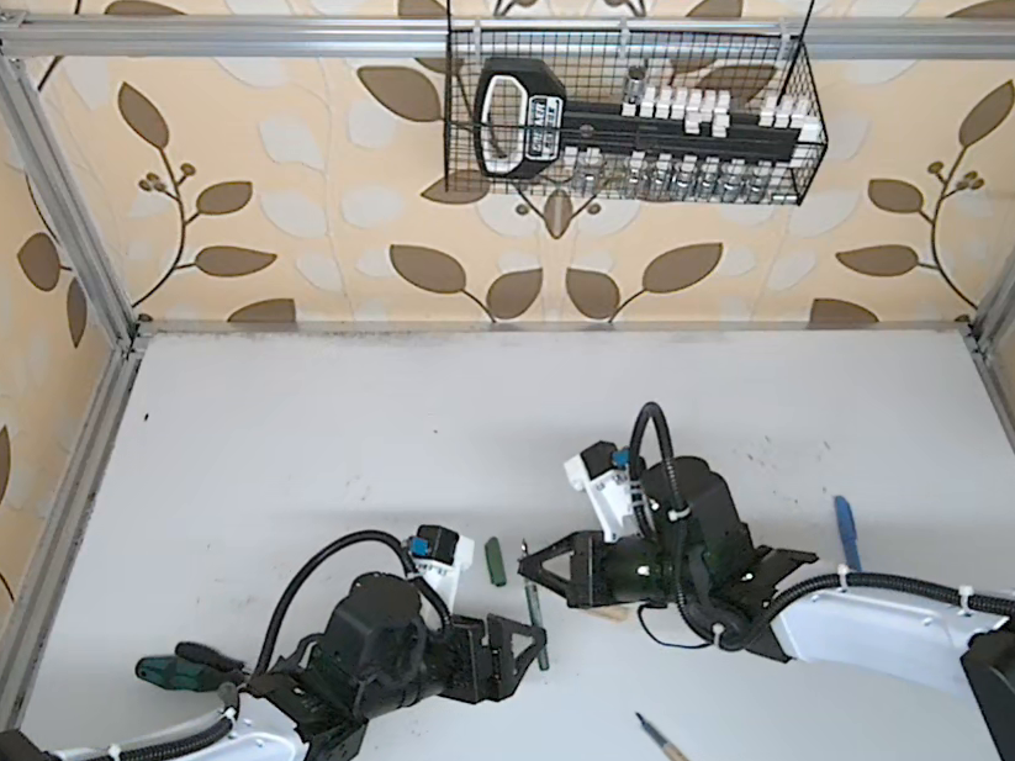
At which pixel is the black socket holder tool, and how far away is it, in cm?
(525, 125), 85.2 cm
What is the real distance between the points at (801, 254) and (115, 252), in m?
0.886
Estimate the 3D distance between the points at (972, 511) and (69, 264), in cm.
112.8
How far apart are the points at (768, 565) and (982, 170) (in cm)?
64.8
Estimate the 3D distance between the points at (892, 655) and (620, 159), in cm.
50.6
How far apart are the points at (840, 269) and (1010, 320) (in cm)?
24.5
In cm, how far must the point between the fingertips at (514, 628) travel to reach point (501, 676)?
9.8
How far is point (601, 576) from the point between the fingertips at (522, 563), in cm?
10.8
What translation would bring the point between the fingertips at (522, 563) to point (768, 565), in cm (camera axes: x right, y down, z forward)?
19.2, -2.2, -15.5
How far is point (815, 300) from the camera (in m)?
1.222
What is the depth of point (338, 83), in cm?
98.8
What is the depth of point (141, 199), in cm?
110.5
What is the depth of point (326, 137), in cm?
103.3
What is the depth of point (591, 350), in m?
1.232
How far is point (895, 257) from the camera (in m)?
1.172
